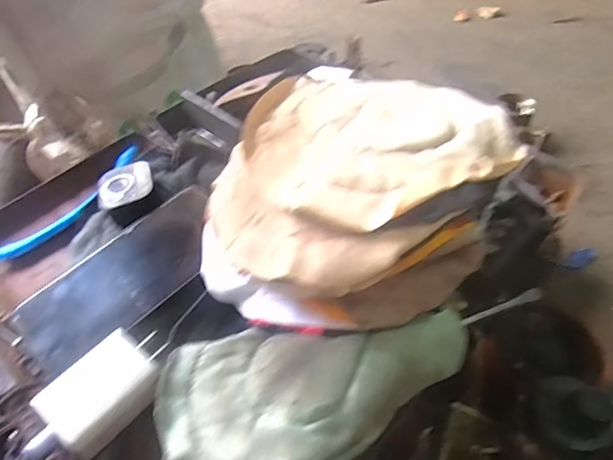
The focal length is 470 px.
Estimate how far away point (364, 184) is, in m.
0.255
